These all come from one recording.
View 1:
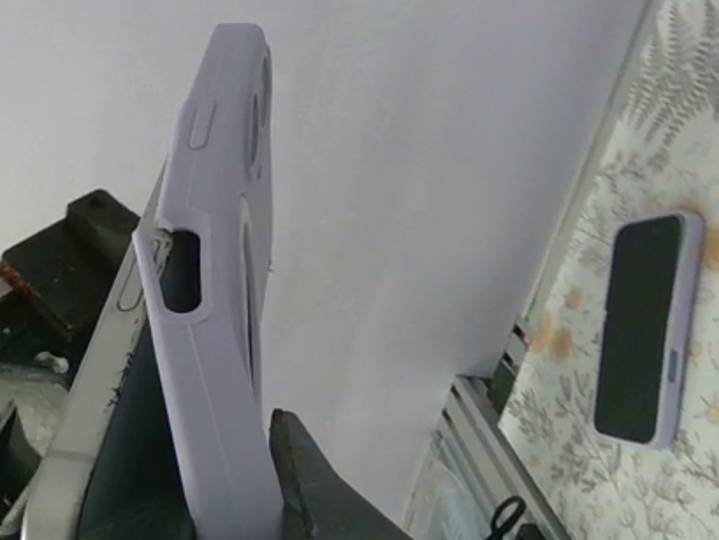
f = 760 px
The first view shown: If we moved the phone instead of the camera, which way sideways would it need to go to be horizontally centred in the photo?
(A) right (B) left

(B) left

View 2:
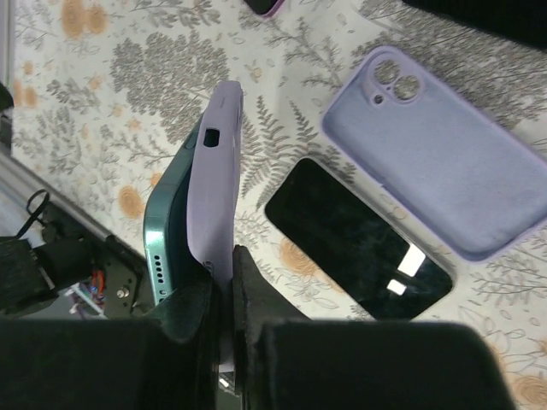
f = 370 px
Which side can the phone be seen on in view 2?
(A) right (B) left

(A) right

